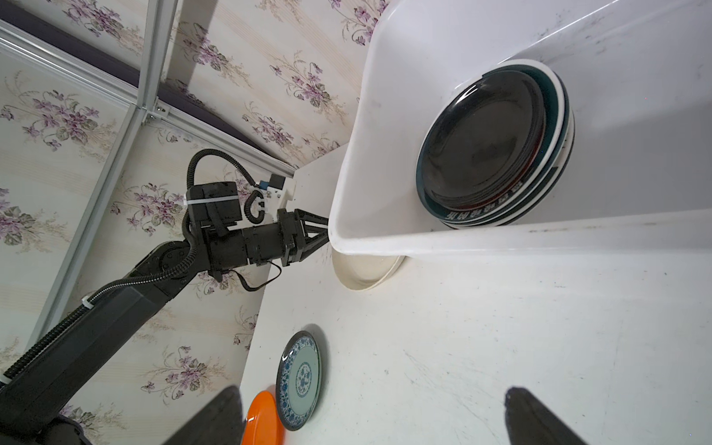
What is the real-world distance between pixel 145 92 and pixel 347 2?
0.48 m

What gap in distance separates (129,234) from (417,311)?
69.2cm

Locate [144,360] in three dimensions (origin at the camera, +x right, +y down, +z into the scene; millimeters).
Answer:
(-484, 297, 701)

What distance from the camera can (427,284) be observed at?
38.5 centimetres

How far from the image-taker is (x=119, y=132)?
27.65 inches

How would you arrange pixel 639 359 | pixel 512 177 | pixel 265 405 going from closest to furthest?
1. pixel 639 359
2. pixel 512 177
3. pixel 265 405

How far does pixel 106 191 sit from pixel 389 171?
2.122 feet

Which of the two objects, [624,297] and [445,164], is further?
[445,164]

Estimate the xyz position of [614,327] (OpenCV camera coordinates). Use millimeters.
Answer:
(207, 78, 226)

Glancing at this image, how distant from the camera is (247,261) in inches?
18.82

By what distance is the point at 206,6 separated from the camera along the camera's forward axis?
54.3 centimetres

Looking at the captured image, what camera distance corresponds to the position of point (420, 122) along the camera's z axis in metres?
0.42

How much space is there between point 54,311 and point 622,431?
87.2 centimetres

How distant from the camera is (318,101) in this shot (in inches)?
26.00

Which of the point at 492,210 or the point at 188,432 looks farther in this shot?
the point at 492,210

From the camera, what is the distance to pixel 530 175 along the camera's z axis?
26.2 cm

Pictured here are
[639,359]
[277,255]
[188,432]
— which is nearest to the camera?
[188,432]

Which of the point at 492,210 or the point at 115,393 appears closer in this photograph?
the point at 492,210

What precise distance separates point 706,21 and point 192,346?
98.2cm

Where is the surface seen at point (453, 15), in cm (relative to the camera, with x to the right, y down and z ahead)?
(12.0, -23.5, 36.3)

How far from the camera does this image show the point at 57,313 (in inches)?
23.69

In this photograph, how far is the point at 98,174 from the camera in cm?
68.7

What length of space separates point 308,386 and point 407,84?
1.583 ft
